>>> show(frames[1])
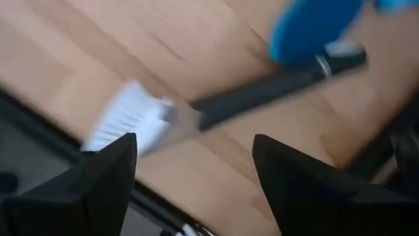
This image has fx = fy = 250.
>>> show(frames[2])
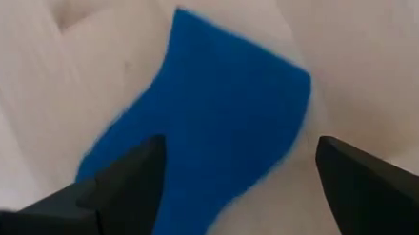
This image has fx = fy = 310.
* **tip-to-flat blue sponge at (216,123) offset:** 1.0cm left, then 0.0cm up, then 2.6cm forward
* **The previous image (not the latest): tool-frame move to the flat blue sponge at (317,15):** 12.6cm right, then 5.1cm up, then 15.7cm forward
